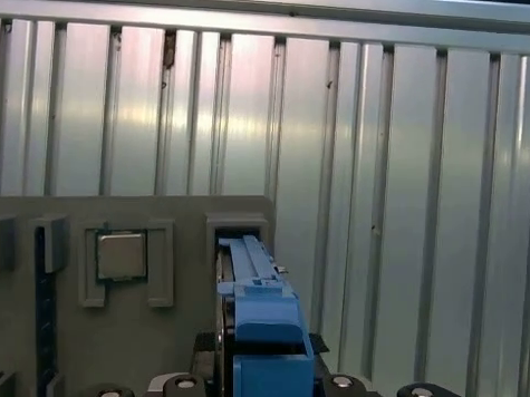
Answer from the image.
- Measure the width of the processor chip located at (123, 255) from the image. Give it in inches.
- roughly 1.3 in
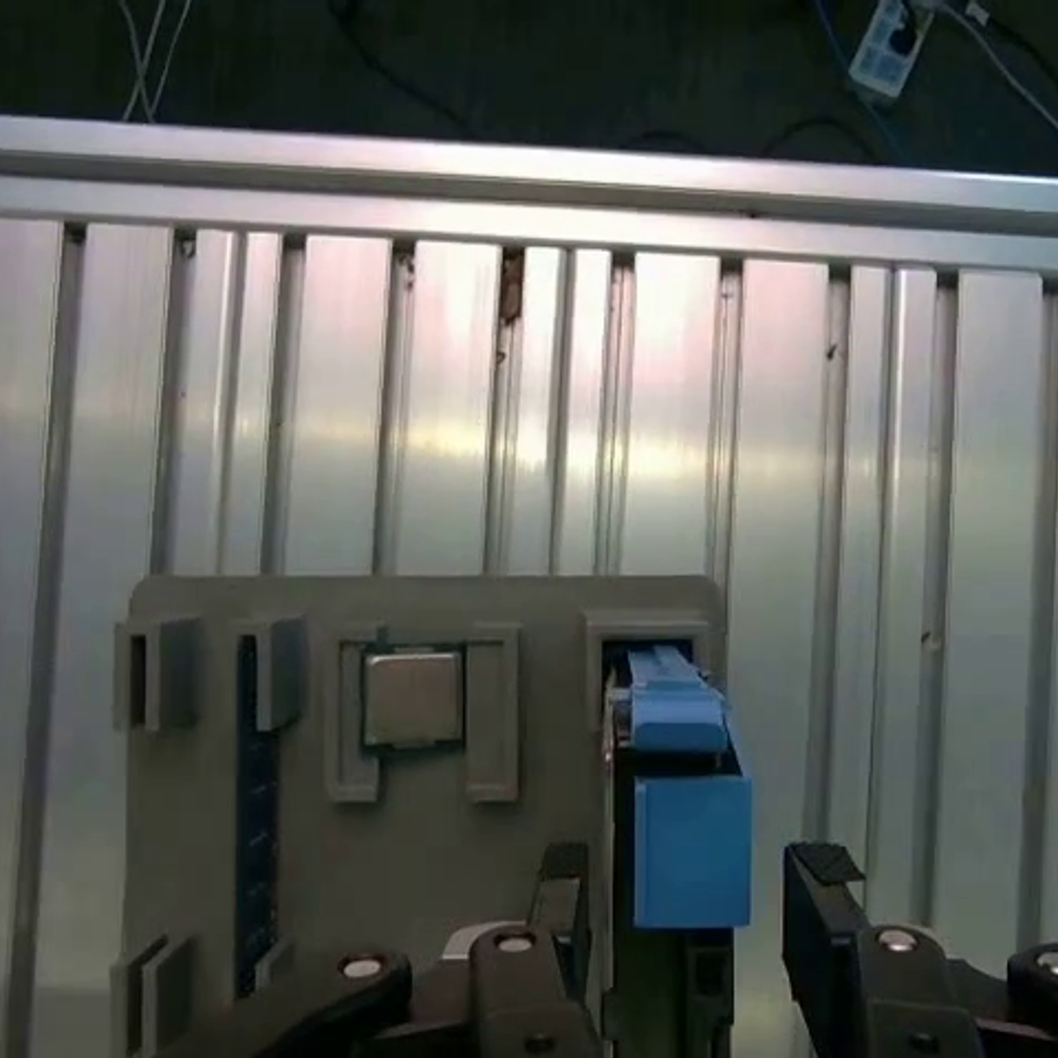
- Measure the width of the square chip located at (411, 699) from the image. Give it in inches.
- roughly 1.3 in
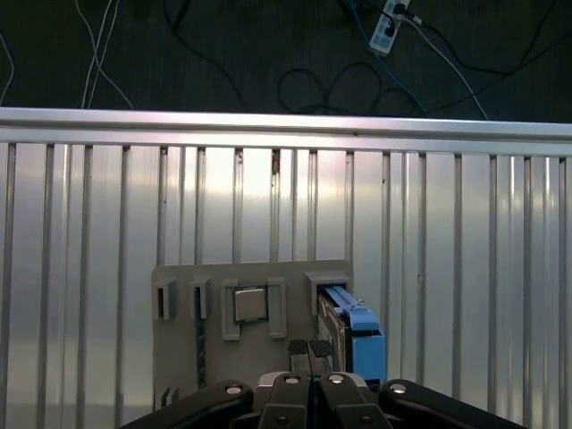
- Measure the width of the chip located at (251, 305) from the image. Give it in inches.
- roughly 1.2 in
